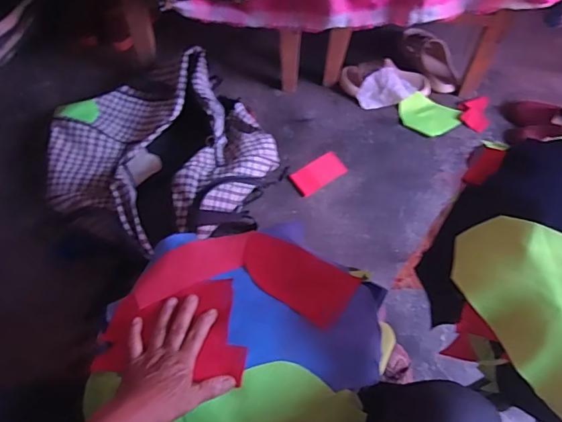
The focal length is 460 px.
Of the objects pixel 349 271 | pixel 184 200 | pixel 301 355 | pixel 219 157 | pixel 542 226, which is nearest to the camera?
pixel 542 226

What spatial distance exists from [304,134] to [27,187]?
616 millimetres

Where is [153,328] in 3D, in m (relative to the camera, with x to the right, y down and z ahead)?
(-0.152, 0.141, 0.553)

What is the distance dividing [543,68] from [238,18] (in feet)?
2.670

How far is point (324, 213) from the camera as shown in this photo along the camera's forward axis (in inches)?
38.81

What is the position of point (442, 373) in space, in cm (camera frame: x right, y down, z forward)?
(29.3, 29.4, 84.0)

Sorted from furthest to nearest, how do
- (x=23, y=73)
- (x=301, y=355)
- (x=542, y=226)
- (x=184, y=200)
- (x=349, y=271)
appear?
(x=23, y=73) → (x=184, y=200) → (x=349, y=271) → (x=301, y=355) → (x=542, y=226)

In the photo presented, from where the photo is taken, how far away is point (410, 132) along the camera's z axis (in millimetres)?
1108

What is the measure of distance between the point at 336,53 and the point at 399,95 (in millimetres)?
184

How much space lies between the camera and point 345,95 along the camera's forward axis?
1135 mm

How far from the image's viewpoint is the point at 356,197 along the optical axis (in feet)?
3.317

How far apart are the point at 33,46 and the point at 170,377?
938mm

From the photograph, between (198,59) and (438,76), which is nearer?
(198,59)

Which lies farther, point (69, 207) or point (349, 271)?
point (69, 207)

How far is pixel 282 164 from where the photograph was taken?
3.397 feet

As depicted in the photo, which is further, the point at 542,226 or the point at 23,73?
the point at 23,73

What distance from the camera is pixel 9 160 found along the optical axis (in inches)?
39.54

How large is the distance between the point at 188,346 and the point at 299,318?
5.43 inches

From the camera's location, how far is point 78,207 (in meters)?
0.870

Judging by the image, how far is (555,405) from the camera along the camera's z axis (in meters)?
0.428

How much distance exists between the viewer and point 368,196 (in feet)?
3.336

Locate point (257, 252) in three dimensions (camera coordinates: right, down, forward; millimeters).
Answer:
(-30, 54, 608)

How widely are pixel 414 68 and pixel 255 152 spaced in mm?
499
